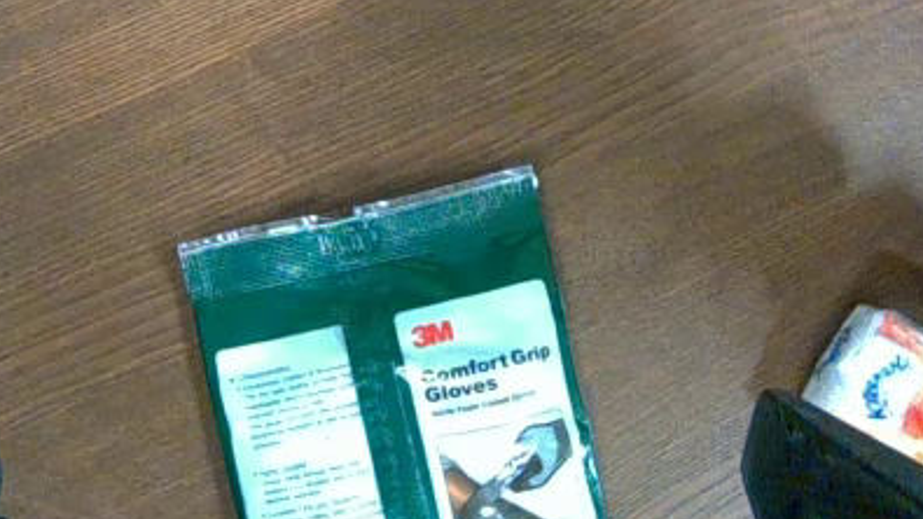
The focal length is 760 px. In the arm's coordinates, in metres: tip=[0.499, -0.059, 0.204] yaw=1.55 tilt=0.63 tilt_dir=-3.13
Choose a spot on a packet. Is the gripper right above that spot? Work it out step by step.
Packet: pixel (403, 417)
Where the gripper would land: (382, 348)
Gap right in the picture ≈ 0.008 m
Gap up in the picture ≈ -0.025 m
Picture right, in the arm's axes = (cos(yaw), sin(yaw)) = (cos(1.55), sin(1.55)) = (0.021, 1.000)
Picture up, in the arm's axes = (-sin(yaw), cos(yaw)) = (-1.000, 0.021)
Move = gap right × picture right + gap up × picture up = 0.008 × (0.021, 1.000) + (-0.025) × (-1.000, 0.021) = (0.025, 0.007) m
New position = tip + move = (0.499, -0.059) + (0.025, 0.007) = (0.524, -0.052) m
Length of the move = √(0.025² + 0.007²) = 0.026 m
Lined up (within 0.02 m)? 0.026 ≥ 0.02, so no
